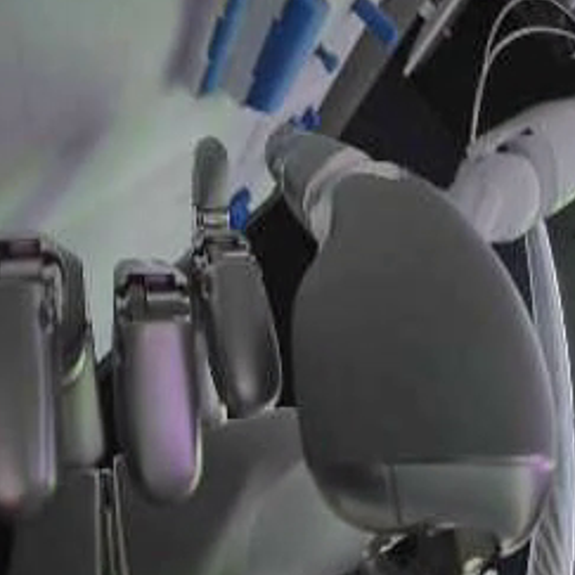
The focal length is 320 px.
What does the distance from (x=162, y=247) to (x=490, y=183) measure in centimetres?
32.8

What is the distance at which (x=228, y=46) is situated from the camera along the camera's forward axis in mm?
121

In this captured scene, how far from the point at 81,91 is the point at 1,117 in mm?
30

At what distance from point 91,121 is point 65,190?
29 millimetres

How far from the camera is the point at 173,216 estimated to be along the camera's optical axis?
23.8 cm

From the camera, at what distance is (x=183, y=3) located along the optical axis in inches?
3.81

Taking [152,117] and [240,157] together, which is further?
[240,157]

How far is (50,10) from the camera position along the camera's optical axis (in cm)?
5.8

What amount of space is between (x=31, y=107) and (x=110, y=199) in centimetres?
7.6

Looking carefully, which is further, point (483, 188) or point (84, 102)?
point (483, 188)

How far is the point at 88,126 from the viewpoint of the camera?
0.334 ft

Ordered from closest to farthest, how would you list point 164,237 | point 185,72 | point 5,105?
point 5,105, point 185,72, point 164,237

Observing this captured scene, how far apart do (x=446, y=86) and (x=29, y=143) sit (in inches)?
108.92

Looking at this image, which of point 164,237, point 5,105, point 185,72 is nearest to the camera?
point 5,105

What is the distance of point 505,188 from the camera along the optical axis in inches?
11.22

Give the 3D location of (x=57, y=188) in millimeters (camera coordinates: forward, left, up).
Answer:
(108, 96, 30)

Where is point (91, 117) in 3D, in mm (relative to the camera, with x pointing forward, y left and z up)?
(99, 75, 50)

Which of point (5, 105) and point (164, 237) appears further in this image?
point (164, 237)

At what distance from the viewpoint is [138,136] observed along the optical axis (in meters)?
0.133

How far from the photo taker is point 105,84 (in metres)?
0.094

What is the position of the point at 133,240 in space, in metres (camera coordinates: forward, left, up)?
(0.205, 0.107, 0.024)

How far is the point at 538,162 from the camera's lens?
29.1cm

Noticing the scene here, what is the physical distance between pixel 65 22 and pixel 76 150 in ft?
0.158
